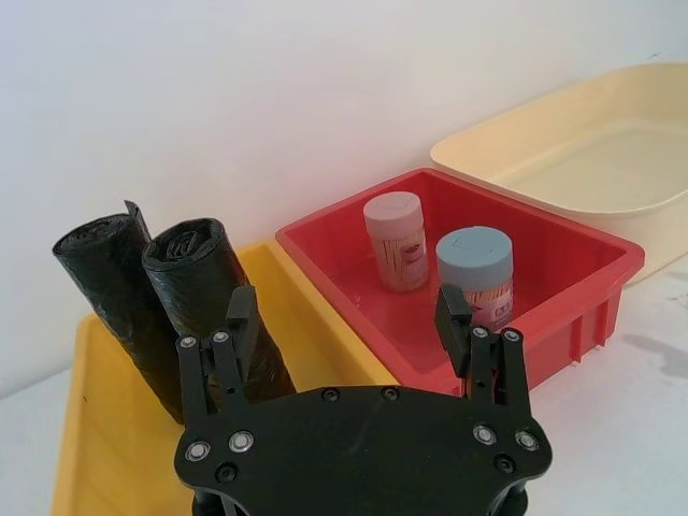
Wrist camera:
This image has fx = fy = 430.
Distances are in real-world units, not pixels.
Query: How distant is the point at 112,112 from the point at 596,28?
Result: 60.2 centimetres
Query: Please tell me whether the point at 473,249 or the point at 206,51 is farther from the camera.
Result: the point at 206,51
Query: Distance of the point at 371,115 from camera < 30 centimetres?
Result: no
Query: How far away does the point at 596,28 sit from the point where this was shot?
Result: 56.4 centimetres
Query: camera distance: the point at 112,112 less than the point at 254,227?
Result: yes
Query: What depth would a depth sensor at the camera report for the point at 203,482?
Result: 9.7 centimetres
